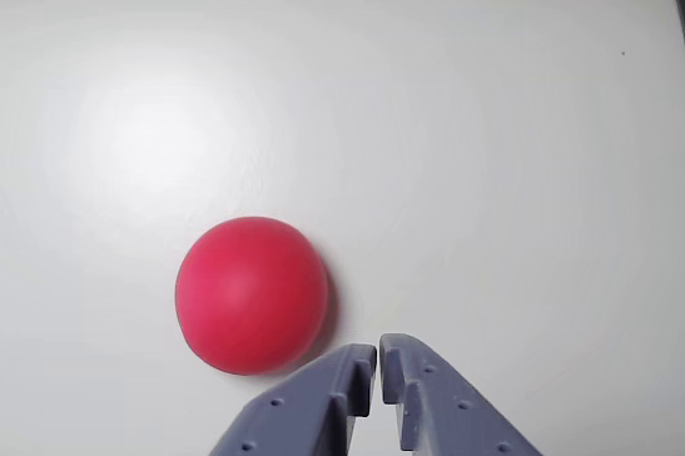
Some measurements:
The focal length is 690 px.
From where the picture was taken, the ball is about 233 mm away.
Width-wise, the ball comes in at 56 mm.
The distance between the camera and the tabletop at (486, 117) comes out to 305 mm.
